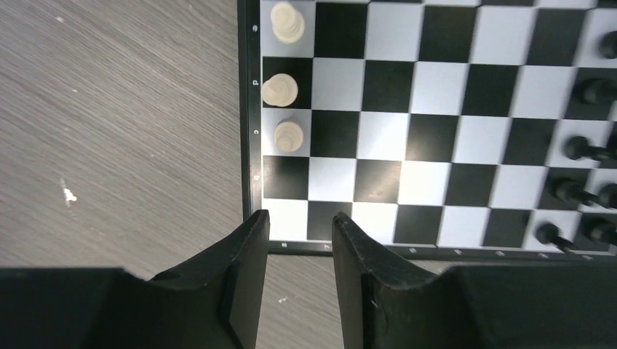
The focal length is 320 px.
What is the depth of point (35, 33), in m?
0.21
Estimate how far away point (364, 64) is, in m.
0.19
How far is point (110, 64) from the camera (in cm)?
21.4
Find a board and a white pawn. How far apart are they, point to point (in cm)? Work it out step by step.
Board: pixel (438, 113), depth ≈ 20.1 cm
White pawn: pixel (279, 89), depth ≈ 19.3 cm
Offset across the image ≈ 10.2 cm
Depth offset = 20.1 - 19.3 = 0.8 cm
Distance = sqrt(offset across the image^2 + depth offset^2) = sqrt(10.2^2 + 0.8^2) = 10.2 cm
